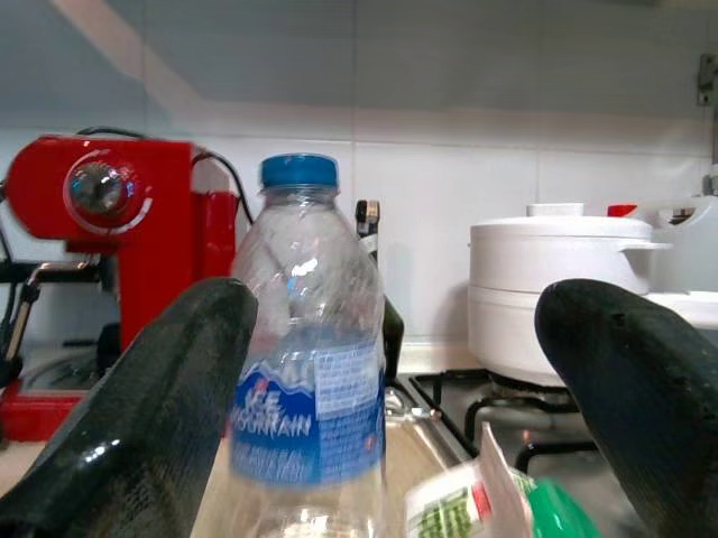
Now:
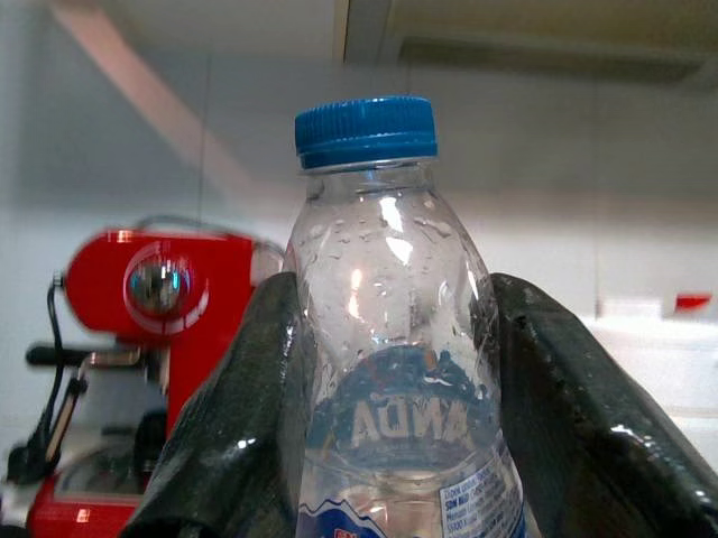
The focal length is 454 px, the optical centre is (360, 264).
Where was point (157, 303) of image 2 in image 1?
[101, 207]
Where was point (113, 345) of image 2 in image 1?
[63, 256]
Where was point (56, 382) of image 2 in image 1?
[10, 295]
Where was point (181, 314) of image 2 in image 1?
[125, 218]
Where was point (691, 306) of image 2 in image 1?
[620, 213]
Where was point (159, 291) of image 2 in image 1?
[102, 196]
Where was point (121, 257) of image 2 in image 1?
[60, 162]
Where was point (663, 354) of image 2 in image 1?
[577, 244]
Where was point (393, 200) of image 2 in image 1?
moved
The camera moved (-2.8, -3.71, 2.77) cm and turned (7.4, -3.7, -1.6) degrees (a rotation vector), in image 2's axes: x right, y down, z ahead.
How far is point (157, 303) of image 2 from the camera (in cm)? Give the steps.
Same point in image 1: (101, 207)
Lens distortion: small
Without the rotation = (101, 207) rotated by (-7.4, 3.7, 1.6) degrees = (141, 260)
Disparity in y = 260 - 303 = -43 px
Pixels from centre = 260 - 264 = -4 px
Depth = (focal length · move down - pixels from centre · move ahead) / disparity = (454 · (-3.71) - (-4) · 2.77) / (-43) = (-1684.34 - (-11.08)) / (-43) = -1673.26 / (-43) = 38.9 cm
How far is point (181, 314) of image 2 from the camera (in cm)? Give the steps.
Same point in image 1: (125, 218)
Lens distortion: small
Without the rotation = (125, 218) rotated by (-7.4, 3.7, 1.6) degrees = (163, 271)
Disparity in y = 271 - 314 = -43 px
Pixels from centre = 271 - 264 = 7 px
Depth = (focal length · move down - pixels from centre · move ahead) / disparity = (454 · (-3.71) - 7 · 2.77) / (-43) = (-1684.34 - 19.39) / (-43) = -1703.73 / (-43) = 39.6 cm
